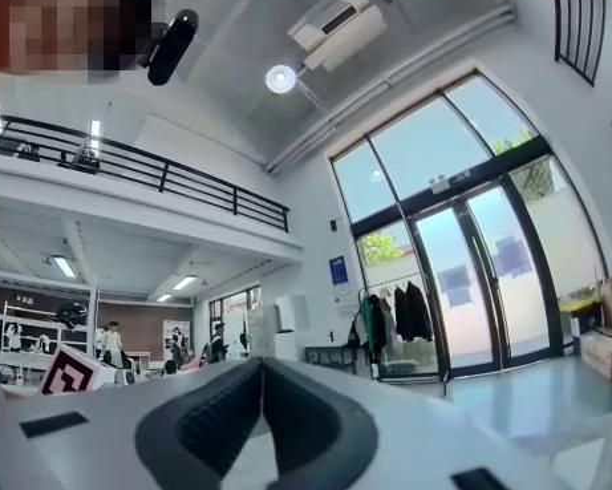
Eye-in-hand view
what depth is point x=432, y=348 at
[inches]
98.0 in or so.
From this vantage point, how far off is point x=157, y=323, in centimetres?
It's 510.4 cm away.
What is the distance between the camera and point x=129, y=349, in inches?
About 163.4 in from the camera.
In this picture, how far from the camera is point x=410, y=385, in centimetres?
233.7 cm, roughly.
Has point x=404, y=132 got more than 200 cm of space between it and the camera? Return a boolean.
True
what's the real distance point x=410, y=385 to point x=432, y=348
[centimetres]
The distance is about 58.8 cm.
